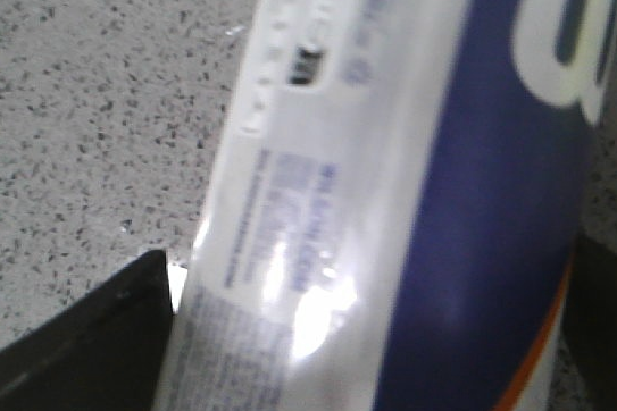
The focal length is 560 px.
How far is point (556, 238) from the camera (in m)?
0.087
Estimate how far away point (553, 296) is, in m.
0.088
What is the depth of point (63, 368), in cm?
7.5
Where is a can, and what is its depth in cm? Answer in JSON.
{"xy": [378, 269], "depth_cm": 7.9}
